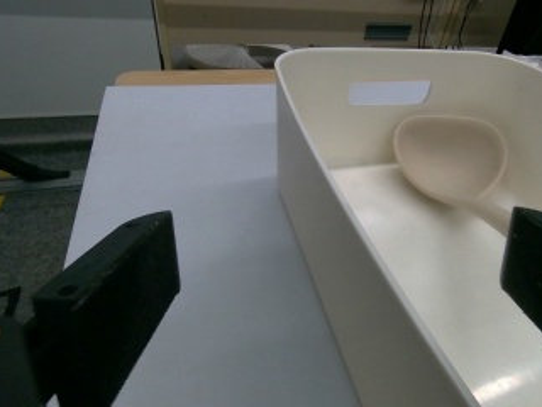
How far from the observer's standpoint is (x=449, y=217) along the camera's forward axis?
0.854 feet

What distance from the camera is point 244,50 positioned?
1893mm

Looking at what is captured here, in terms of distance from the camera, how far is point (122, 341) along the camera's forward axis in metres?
0.073

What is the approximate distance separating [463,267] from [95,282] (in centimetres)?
22.4

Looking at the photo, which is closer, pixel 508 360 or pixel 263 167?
pixel 508 360

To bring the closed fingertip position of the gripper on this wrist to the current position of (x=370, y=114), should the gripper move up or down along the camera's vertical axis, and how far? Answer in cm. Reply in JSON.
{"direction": "up", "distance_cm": 7.6}

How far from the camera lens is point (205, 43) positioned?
4.604 feet

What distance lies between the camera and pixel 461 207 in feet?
0.814

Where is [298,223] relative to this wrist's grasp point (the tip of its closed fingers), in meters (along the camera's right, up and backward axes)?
(-0.002, -0.004, -0.108)

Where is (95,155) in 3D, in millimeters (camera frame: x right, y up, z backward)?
(-137, 38, -301)

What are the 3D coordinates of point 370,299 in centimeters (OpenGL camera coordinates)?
(3.3, -3.2, -12.0)

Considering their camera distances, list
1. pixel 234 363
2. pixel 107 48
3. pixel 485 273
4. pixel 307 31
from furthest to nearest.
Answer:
pixel 307 31 > pixel 107 48 > pixel 485 273 > pixel 234 363

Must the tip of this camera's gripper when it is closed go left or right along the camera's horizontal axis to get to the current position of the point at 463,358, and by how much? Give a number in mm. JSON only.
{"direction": "right", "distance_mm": 80}

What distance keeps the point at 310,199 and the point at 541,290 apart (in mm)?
102

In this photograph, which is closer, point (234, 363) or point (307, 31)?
point (234, 363)

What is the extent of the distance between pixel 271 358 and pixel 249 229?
8.9 cm

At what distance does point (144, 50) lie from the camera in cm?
131.1

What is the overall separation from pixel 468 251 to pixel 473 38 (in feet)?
5.435

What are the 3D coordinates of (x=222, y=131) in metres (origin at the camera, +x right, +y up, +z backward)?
(-0.043, 0.066, -0.341)

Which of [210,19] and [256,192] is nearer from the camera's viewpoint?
[256,192]

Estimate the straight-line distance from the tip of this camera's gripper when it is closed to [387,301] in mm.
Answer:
27

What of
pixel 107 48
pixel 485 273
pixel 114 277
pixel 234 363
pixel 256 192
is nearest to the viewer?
pixel 114 277

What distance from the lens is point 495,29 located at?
1493mm

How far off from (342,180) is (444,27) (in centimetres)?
154.9

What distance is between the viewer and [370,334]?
0.422 ft

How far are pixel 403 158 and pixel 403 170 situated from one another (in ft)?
0.035

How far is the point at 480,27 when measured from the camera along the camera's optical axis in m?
1.487
